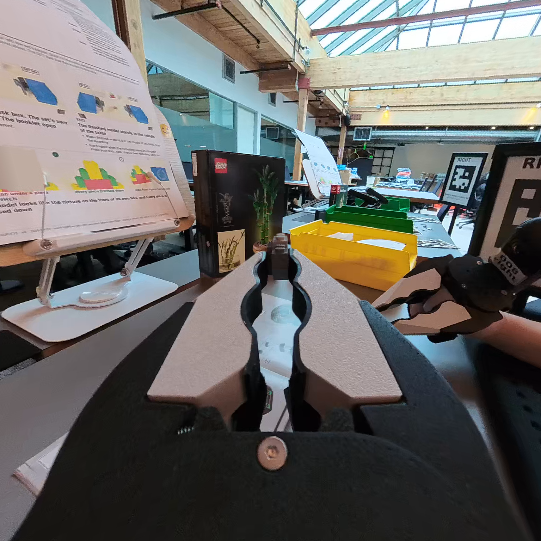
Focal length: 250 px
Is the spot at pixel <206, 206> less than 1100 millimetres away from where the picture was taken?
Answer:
Yes
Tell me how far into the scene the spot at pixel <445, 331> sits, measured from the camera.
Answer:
259 millimetres
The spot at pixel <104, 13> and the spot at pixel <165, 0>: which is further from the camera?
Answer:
The spot at pixel <165, 0>
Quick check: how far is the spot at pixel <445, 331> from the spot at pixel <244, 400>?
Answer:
267 millimetres
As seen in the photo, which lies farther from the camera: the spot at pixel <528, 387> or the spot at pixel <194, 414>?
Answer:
The spot at pixel <528, 387>
